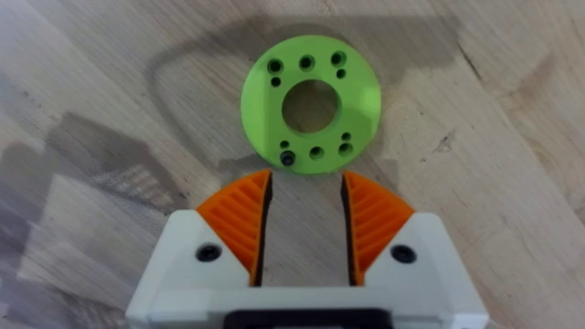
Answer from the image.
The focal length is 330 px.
Give the pixel coordinates of a green disc. (356, 100)
Locate a dark screw with one point. (288, 157)
